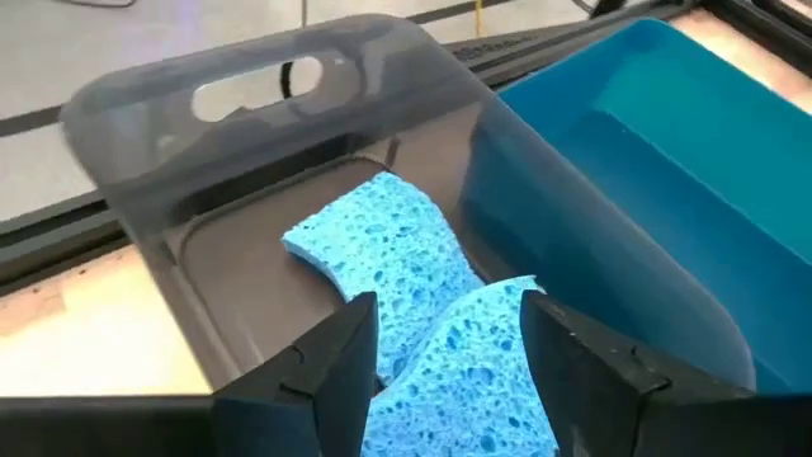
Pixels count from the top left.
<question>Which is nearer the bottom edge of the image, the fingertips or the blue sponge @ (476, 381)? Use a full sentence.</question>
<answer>The blue sponge @ (476, 381) is closer to the bottom edge than the fingertips.</answer>
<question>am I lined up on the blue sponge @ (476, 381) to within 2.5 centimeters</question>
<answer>no</answer>
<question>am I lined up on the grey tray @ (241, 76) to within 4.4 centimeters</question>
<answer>no</answer>
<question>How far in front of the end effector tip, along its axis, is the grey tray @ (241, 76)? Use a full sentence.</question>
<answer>Looking down the gripper's axis, the fingertips are behind the grey tray @ (241, 76) by 7.8 centimeters.</answer>
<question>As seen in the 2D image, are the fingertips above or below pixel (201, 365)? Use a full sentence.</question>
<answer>The fingertips appear above pixel (201, 365) in the 2D image.</answer>
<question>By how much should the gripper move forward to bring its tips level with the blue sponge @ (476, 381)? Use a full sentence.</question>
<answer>For the fingertips to be even with the blue sponge @ (476, 381), the arm must advance 2.0 centimeters.</answer>
